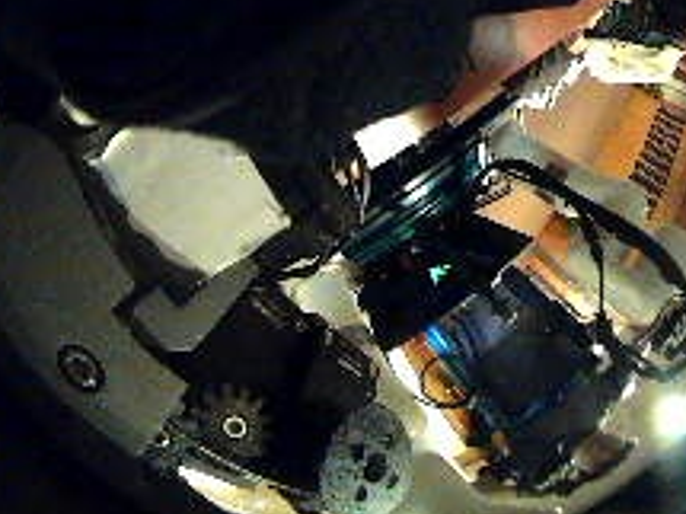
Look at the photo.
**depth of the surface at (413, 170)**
0.389 metres

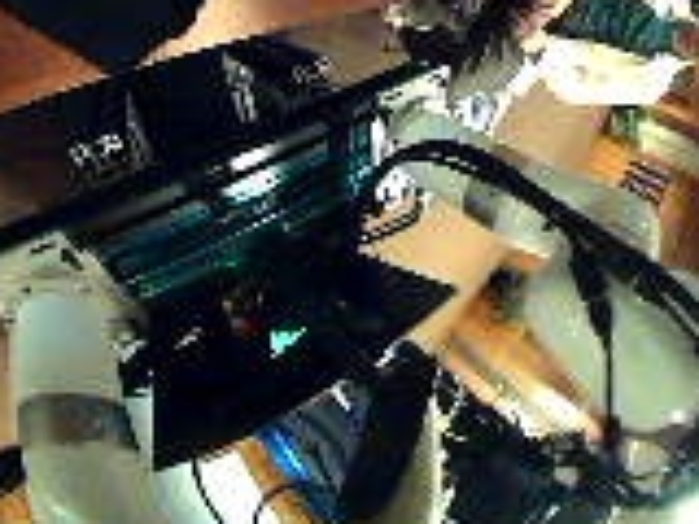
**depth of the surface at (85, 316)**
0.263 metres

